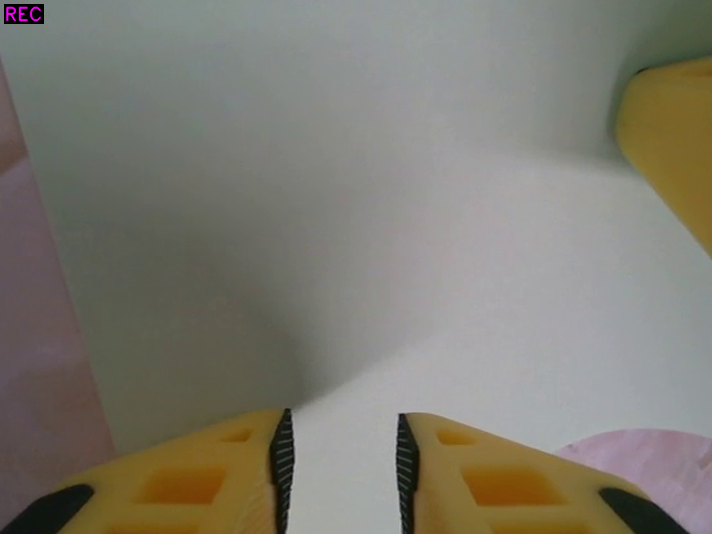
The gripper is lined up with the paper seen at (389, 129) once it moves 8 mm to the right and 50 mm up.
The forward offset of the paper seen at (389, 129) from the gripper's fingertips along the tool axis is 28 mm.
